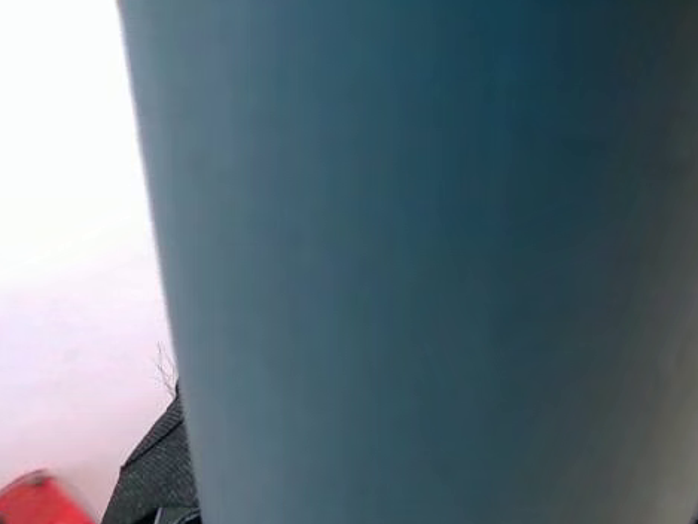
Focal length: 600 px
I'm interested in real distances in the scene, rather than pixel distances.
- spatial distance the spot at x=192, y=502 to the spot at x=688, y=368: 5.0 centimetres.
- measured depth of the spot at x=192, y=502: 6.5 centimetres.
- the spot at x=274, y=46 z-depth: 4.0 centimetres.
